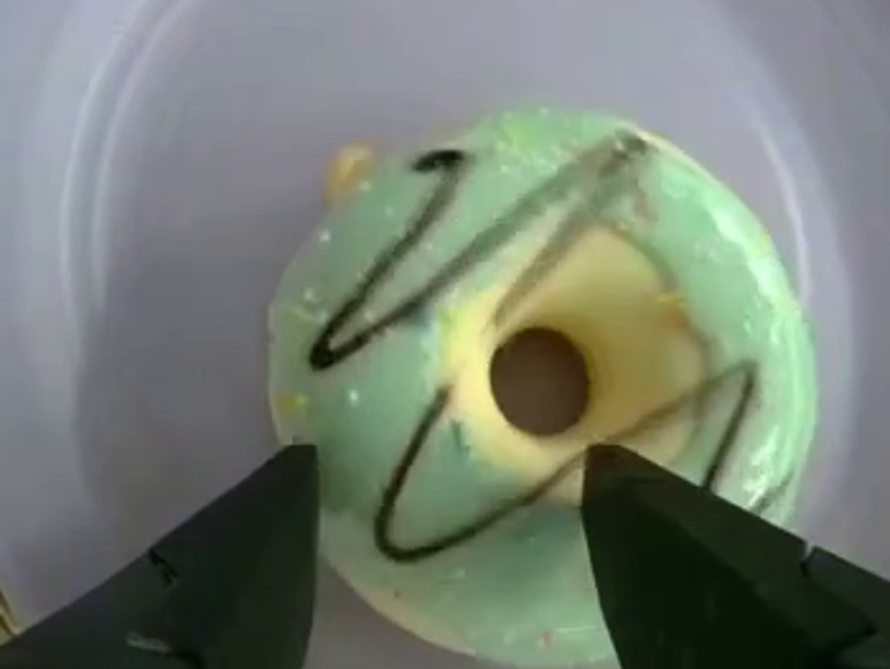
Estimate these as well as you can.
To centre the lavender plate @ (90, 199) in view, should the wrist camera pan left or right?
left
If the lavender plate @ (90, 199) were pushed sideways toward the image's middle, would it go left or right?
right
